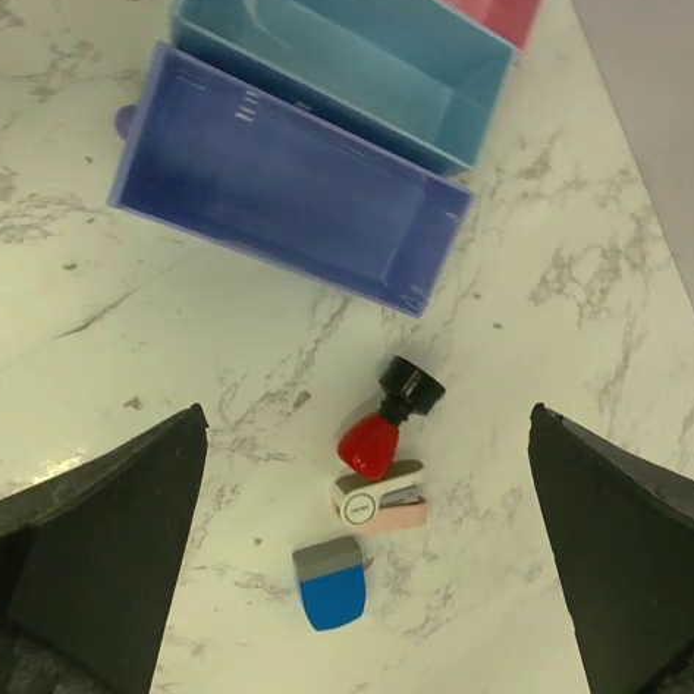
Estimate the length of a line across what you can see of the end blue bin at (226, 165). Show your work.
Actual span ≈ 17.4 cm
Edge pixels: (132, 122), (452, 239)
Apparent span = √((452 - 132)² + (239 - 122)²) = 341 px
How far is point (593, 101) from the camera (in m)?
0.428
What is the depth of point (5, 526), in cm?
7.7
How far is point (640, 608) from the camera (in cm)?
8.9
